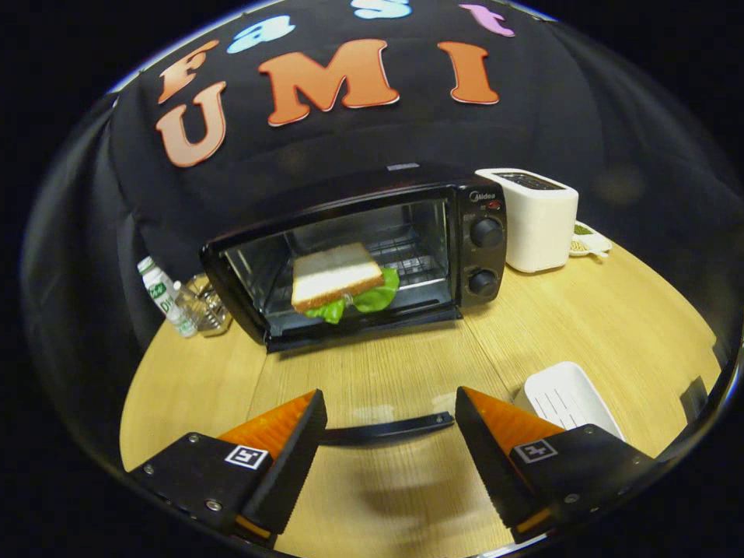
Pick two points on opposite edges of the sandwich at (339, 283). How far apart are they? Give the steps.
Actual span ~ 12.0 cm
Endpoints: (292, 297), (394, 269)
Span in pixels = sqrt((394 - 292)**2 + (297 - 269)**2) = 106 px
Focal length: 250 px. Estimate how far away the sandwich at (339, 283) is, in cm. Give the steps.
Distance = focal length * actual span / span in pixels = 250 * 12.0 / 106 = 28.3 cm
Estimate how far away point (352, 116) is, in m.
0.500
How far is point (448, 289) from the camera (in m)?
0.319
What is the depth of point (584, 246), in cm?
40.5
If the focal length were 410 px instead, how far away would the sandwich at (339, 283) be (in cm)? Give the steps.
Distance = focal length * actual span / span in pixels = 410 * 12.0 / 106 = 46.4 cm
